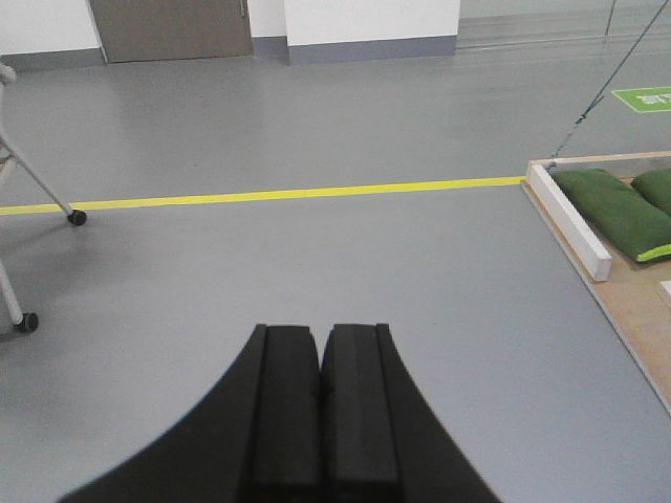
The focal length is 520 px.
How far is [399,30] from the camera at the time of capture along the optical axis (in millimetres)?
2973

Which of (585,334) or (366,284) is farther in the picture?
(366,284)

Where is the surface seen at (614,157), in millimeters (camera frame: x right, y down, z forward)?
(985, -239, 1766)

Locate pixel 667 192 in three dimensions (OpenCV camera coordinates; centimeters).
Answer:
(104.0, -10.9, 158.0)

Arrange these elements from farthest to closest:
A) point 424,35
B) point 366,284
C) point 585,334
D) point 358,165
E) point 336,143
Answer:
point 424,35
point 336,143
point 358,165
point 366,284
point 585,334

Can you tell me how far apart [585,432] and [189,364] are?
882 mm

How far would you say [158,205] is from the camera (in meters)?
1.871

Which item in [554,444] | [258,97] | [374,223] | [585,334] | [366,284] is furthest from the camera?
[258,97]

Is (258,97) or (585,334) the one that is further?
(258,97)

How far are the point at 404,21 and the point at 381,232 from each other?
1.773m

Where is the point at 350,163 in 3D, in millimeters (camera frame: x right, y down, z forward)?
(109, -254, 2038)

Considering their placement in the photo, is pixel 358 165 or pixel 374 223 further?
pixel 358 165

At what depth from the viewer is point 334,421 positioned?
0.316ft

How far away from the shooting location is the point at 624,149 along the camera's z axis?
201.8 centimetres

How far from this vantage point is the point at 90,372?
126.4 cm

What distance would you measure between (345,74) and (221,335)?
6.320 feet

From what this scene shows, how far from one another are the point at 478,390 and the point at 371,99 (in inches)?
68.07

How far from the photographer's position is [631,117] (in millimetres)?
2230

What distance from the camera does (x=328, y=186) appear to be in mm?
1912

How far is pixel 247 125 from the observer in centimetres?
239.9

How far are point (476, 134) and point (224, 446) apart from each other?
221.7 cm

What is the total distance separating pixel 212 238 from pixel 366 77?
1523 millimetres

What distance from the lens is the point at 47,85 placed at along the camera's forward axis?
3048mm
